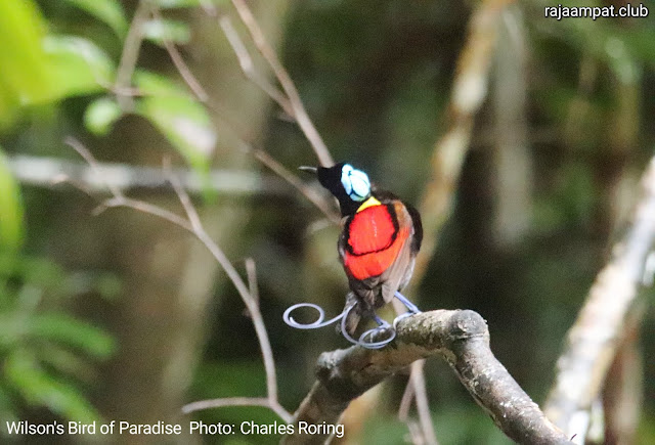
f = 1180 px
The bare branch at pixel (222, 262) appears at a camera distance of 1014 mm.
